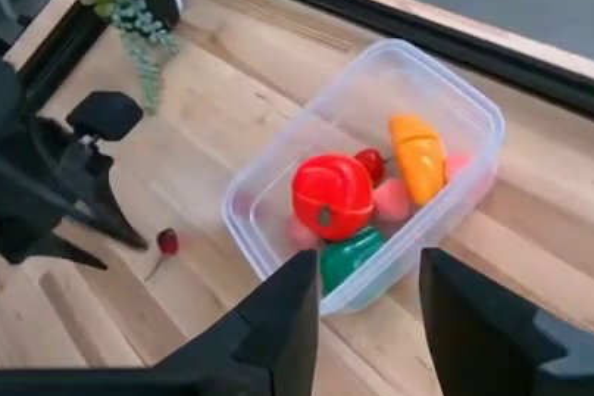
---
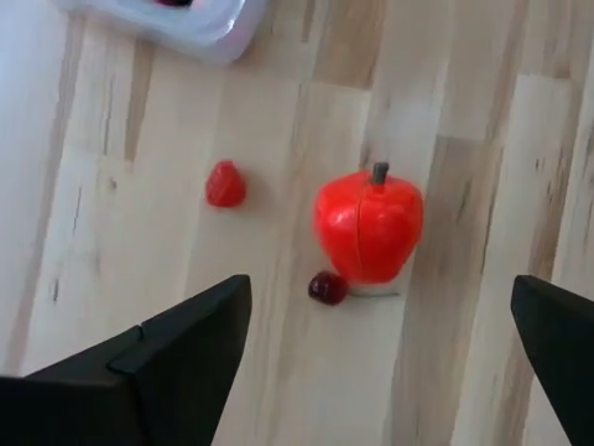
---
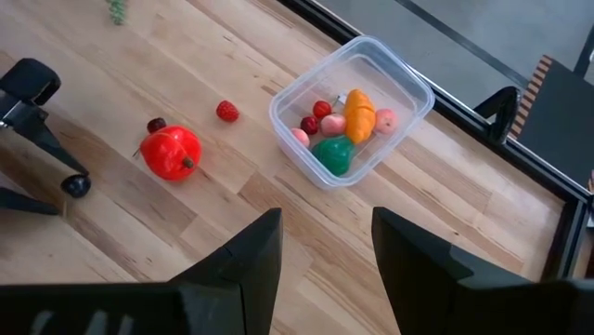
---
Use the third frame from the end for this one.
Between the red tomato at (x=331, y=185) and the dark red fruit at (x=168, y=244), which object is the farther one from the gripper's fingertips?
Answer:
The dark red fruit
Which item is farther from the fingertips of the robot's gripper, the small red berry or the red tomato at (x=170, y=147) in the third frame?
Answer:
The small red berry
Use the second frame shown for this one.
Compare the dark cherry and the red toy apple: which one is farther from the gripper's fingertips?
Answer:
The dark cherry
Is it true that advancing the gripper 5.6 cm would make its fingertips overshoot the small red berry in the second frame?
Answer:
Nope
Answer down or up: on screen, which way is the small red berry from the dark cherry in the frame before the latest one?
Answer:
Up
